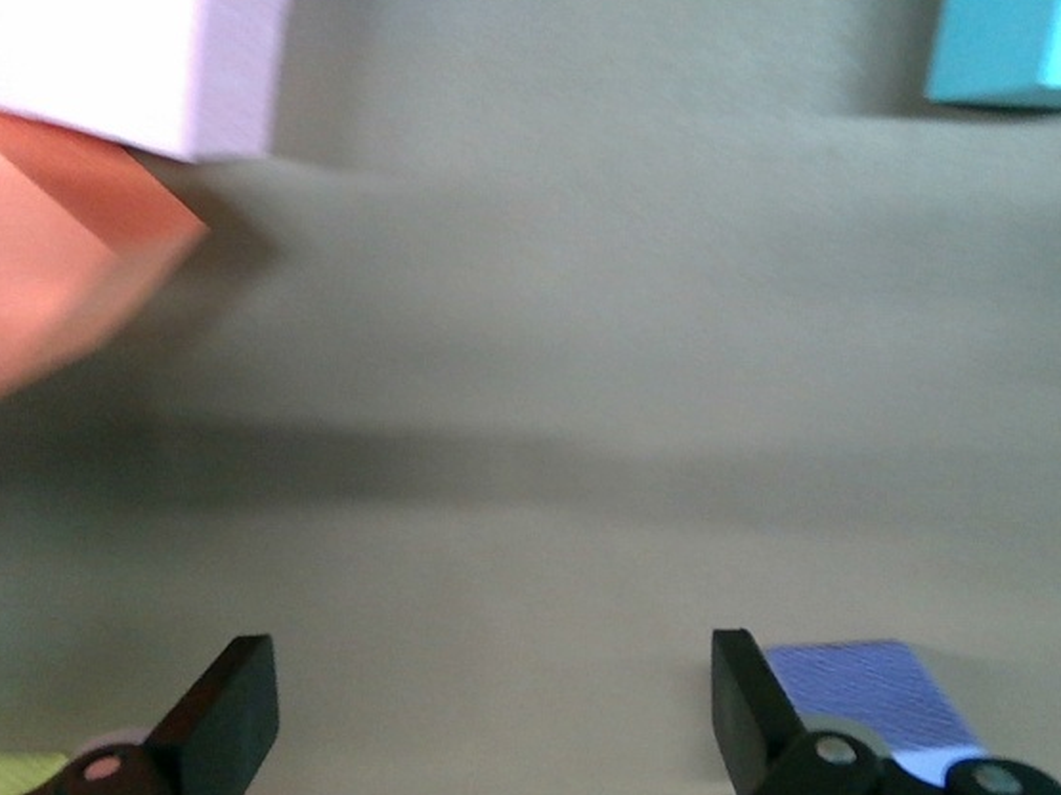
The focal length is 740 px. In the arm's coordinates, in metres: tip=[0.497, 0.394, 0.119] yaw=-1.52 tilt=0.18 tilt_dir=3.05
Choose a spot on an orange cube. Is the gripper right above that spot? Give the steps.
Orange cube: pixel (54, 234)
Where the gripper would land: (521, 437)
Gap right in the image ≈ -0.113 m
Gap up in the image ≈ 0.085 m
Image right, in the arm's axes = (cos(yaw), sin(yaw)) = (cos(-1.52), sin(-1.52)) = (0.051, -0.999)
Image up, in the arm's axes = (-sin(yaw), cos(yaw)) = (0.999, 0.051)
Move = gap right × image right + gap up × image up = -0.113 × (0.051, -0.999) + 0.085 × (0.999, 0.051) = (0.079, 0.117) m
Target = tip + move = (0.497, 0.394) + (0.079, 0.117) = (0.576, 0.511) m
Length of the move = √(0.079² + 0.117²) = 0.141 m
Lined up (within 0.02 m)? 0.141 ≥ 0.02, so no
